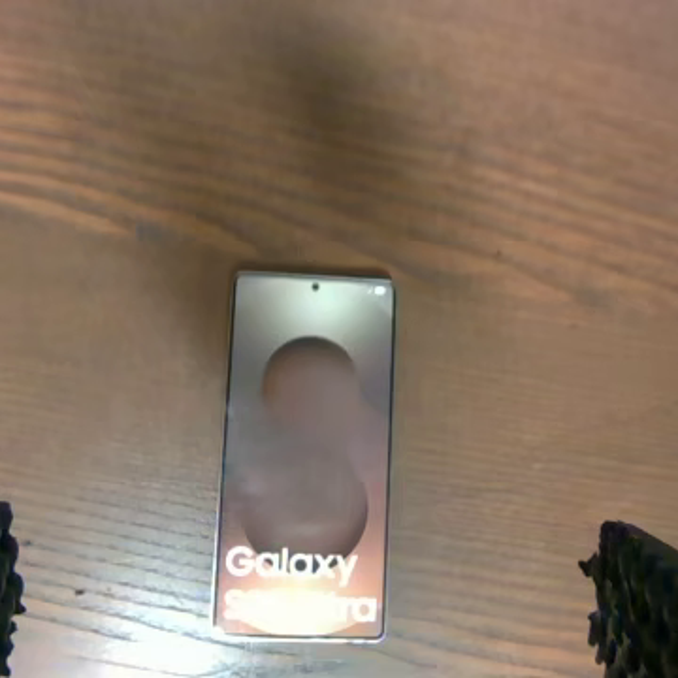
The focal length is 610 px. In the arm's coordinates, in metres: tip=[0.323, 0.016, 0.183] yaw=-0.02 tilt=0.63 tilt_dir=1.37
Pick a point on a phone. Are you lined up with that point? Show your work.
Phone: pixel (307, 452)
Where the gripper would land if it went straight down: (265, 479)
Error right in the image ≈ 0.020 m
Error up in the image ≈ 0.011 m
Image right, in the arm's axes = (cos(yaw), sin(yaw)) = (cos(-0.02), sin(-0.02)) = (1.000, -0.020)
Image up, in the arm's axes = (-sin(yaw), cos(yaw)) = (0.020, 1.000)
Move = error right × image right + error up × image up = 0.020 × (1.000, -0.020) + 0.011 × (0.020, 1.000) = (0.020, 0.011) m
Target = tip + move = (0.323, 0.016) + (0.020, 0.011) = (0.343, 0.027) m
Distance to move = √(0.020² + 0.011²) = 0.023 m
Lined up (within 0.02 m)? 0.023 ≥ 0.02, so no
